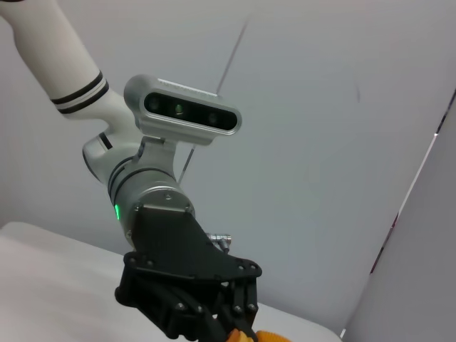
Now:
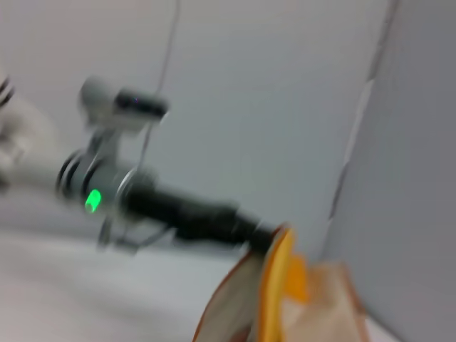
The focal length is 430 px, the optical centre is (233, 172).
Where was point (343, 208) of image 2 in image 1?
[378, 274]
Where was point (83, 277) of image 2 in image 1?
[89, 296]
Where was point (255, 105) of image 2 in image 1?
[301, 148]
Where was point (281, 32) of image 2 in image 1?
[341, 79]
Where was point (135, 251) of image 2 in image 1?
hidden
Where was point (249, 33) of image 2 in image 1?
[307, 75]
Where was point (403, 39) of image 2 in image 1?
out of view
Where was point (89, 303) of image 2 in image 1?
[86, 326]
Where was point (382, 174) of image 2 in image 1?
[428, 247]
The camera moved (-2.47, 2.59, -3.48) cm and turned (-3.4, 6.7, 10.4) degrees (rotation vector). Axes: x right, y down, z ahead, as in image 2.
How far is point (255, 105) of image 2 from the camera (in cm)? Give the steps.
In image 1: (301, 148)
Lens distortion: small
Without the rotation = (301, 148) rotated by (3.4, -6.7, -10.4) degrees = (243, 115)
Parallax in x = 243 - 255 = -12 px
Pixels from centre = 243 - 233 = 10 px
Depth = (focal length * move right - pixels from centre * move ahead) / parallax = (430 * (-2.47) - 10 * (-3.48)) / (-12) = (-1062.1 - (-34.8)) / (-12) = -1027.3 / (-12) = 85.6 cm
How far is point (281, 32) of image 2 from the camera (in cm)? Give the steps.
In image 1: (341, 79)
Lens distortion: small
Without the rotation = (341, 79) rotated by (3.4, -6.7, -10.4) degrees = (270, 41)
Parallax in x = 270 - 281 = -11 px
Pixels from centre = 270 - 233 = 37 px
Depth = (focal length * move right - pixels from centre * move ahead) / parallax = (430 * (-2.47) - 37 * (-3.48)) / (-11) = (-1062.1 - (-128.76)) / (-11) = -933.34 / (-11) = 84.8 cm
